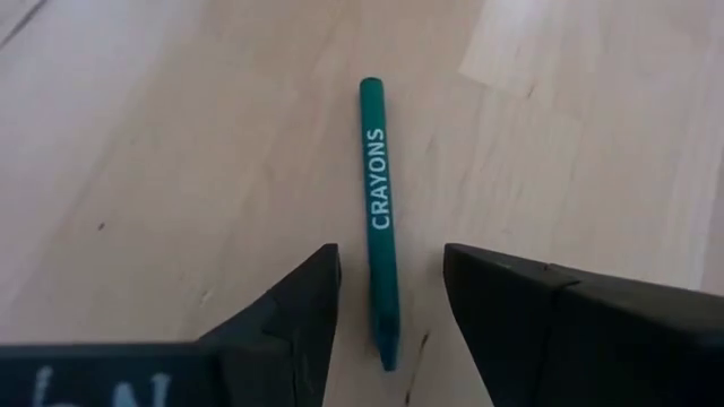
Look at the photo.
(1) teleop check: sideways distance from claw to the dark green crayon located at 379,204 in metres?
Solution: left by 0.005 m
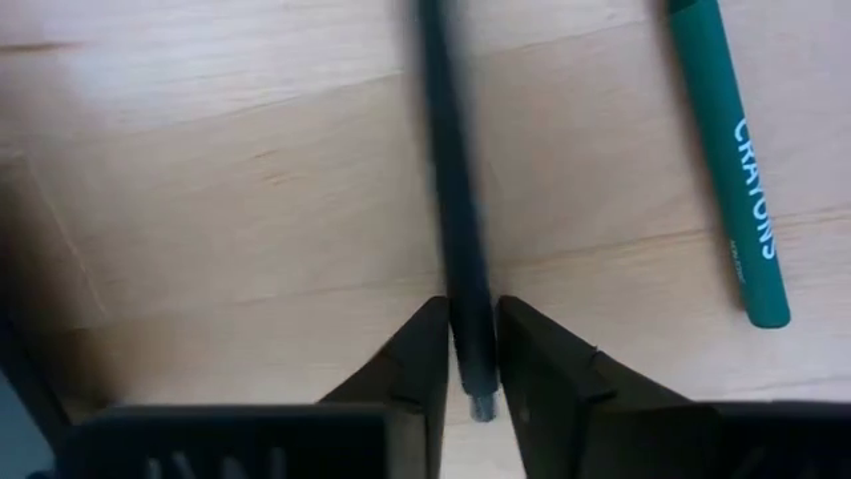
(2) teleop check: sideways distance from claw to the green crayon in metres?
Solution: right by 0.056 m
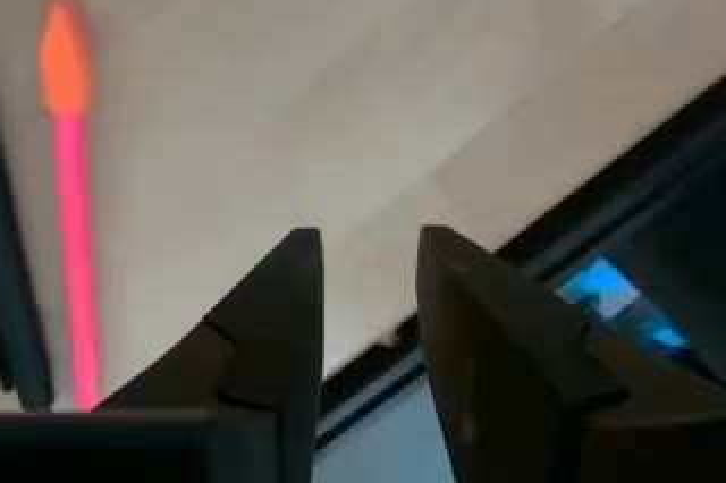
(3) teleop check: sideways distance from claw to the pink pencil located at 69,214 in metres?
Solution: left by 0.067 m
